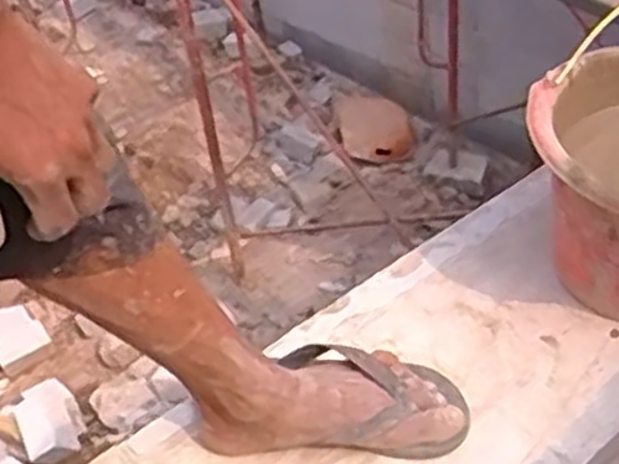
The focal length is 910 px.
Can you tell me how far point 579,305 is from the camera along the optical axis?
91.3cm

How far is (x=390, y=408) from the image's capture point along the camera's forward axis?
773 mm

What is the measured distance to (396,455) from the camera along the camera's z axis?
2.586ft

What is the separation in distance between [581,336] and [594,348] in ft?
0.063

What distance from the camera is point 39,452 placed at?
2.732 m

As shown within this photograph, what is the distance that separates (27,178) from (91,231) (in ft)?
0.447

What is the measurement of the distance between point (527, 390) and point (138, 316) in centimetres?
37.2

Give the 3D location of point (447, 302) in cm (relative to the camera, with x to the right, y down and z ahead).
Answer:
(14.2, 7.2, 92.3)

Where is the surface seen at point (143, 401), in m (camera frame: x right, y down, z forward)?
(-0.491, 0.513, 2.814)

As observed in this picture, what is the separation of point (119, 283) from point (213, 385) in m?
0.135

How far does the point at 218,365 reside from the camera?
2.349 ft

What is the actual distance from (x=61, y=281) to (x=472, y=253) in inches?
19.38

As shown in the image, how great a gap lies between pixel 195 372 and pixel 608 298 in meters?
0.422

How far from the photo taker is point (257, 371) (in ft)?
2.403

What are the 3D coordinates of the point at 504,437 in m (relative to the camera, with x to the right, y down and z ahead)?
(0.174, 0.184, 0.791)

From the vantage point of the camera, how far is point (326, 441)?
76.1 centimetres

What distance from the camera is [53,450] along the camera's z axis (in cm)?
273.8

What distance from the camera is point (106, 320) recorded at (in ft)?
2.143
